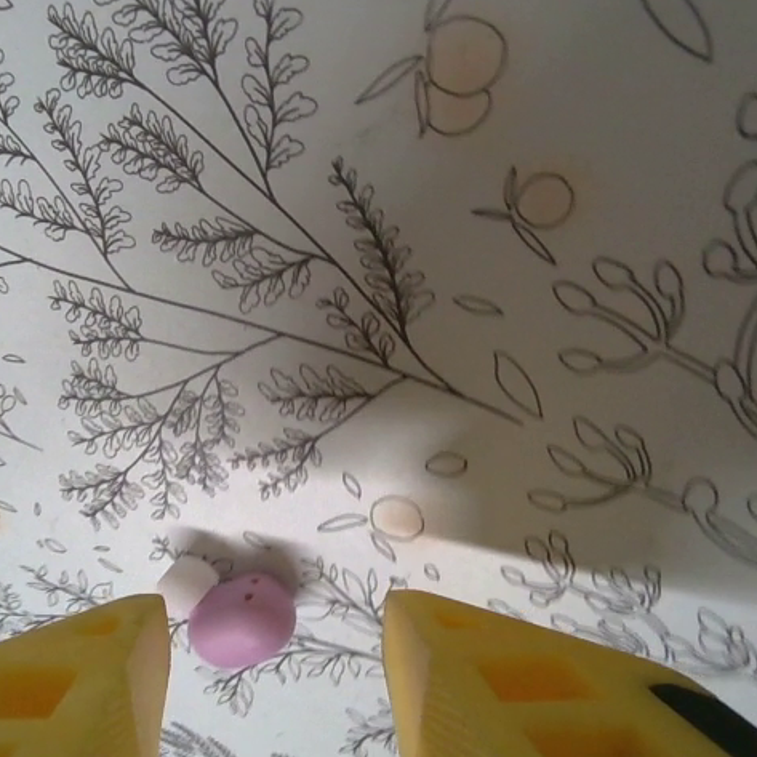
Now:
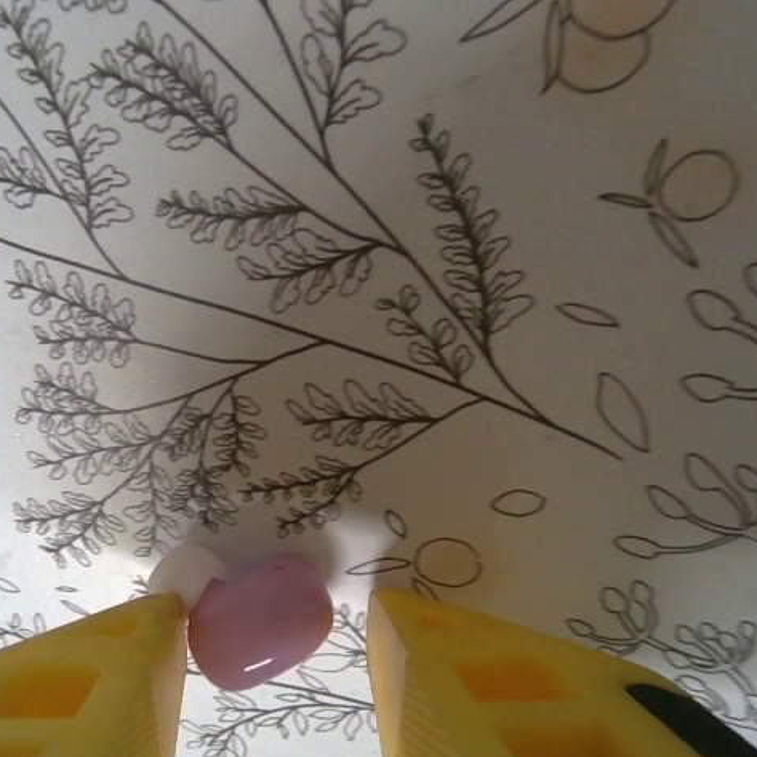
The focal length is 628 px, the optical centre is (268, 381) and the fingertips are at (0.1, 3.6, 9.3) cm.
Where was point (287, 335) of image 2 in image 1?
[253, 330]
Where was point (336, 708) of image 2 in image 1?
[322, 653]
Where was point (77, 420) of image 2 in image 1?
[103, 404]
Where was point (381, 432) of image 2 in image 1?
[332, 407]
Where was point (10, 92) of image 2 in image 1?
[46, 157]
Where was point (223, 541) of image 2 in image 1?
[219, 503]
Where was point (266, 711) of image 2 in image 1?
[266, 657]
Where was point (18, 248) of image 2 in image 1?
[55, 271]
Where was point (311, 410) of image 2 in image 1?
[276, 390]
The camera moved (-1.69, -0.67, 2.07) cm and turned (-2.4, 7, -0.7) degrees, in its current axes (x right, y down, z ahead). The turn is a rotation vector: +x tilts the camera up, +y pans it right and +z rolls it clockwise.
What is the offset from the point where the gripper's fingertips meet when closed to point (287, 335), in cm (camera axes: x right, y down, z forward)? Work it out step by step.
Match in image 1: (253, 330)
Lens distortion: small
With the camera's turn undone = (253, 330) rotated by (2.4, -7, 0.7) degrees = (176, 302)
Disparity in x = 176 - 287 = -111 px
Pixels from centre = 176 - 268 = -92 px
Depth = (focal length * move right - pixels from centre * move ahead) / disparity = (628 * (-1.69) - (-92) * 2.07) / (-111) = (-1061.32 - (-190.44)) / (-111) = -870.88 / (-111) = 7.8 cm
Right of the camera = (x - centre x) * depth / focal length = (287 - 268) * 7.8 / 628 = 0.2 cm
Down from the camera = (y - centre y) * depth / focal length = (335 - 381) * 7.8 / 628 = -0.6 cm
Offset = (right, down, depth) - fingertips = (0.2, -0.6, 7.8) - (0.1, 3.6, 9.3) = (0.1, -4.2, -1.5) cm
Between the fingers? no
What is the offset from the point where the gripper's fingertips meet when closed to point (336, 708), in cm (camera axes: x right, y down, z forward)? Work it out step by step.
Match in image 1: (322, 653)
Lens distortion: small
With the camera's turn undone = (322, 653) rotated by (2.4, -7, 0.7) degrees = (242, 622)
Disparity in x = 242 - 336 = -94 px
Pixels from centre = 242 - 268 = -26 px
Depth = (focal length * move right - pixels from centre * move ahead) / disparity = (628 * (-1.69) - (-26) * 2.07) / (-94) = (-1061.32 - (-53.82)) / (-94) = -1007.5 / (-94) = 10.7 cm
Right of the camera = (x - centre x) * depth / focal length = (336 - 268) * 10.7 / 628 = 1.2 cm
Down from the camera = (y - centre y) * depth / focal length = (708 - 381) * 10.7 / 628 = 5.6 cm
Offset = (right, down, depth) - fingertips = (1.2, 5.6, 10.7) - (0.1, 3.6, 9.3) = (1.1, 2.0, 1.4) cm
Between the fingers? no
